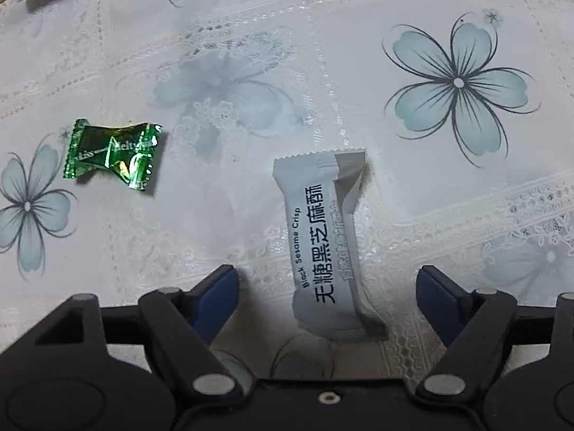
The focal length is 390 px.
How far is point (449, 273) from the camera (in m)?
0.165
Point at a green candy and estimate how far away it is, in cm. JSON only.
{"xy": [113, 156], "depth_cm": 17.0}
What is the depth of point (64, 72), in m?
0.199
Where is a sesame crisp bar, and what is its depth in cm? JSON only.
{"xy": [327, 241], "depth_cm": 15.2}
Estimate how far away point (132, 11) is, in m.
0.205
